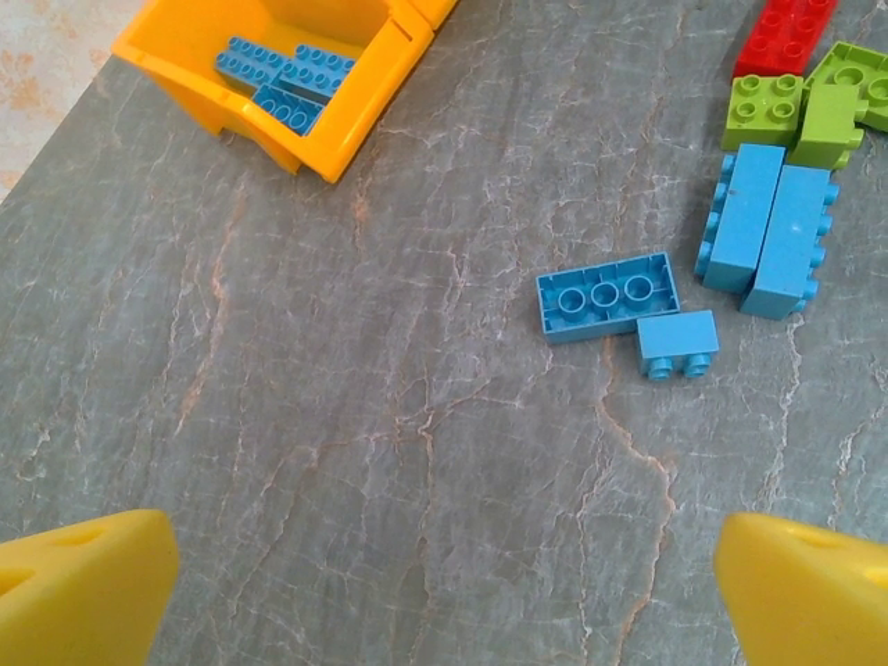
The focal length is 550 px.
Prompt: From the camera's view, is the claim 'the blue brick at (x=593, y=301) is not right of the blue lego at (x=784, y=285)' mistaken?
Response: no

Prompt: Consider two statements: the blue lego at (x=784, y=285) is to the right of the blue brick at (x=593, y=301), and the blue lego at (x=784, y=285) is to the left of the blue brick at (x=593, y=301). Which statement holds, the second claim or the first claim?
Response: the first claim

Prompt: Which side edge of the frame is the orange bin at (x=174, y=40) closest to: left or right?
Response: left

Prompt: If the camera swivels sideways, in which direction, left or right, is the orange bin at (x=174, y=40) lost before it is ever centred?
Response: right

